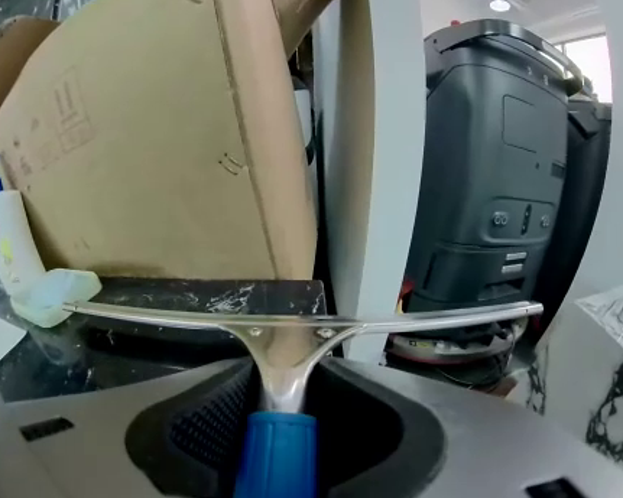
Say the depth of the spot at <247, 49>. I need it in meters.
0.114
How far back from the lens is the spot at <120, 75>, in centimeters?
10.1
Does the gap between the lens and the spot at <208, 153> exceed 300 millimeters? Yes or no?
No.
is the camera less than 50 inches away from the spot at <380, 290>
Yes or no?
Yes.
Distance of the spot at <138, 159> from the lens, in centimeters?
14.1
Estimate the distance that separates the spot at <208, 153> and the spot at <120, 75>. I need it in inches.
3.8
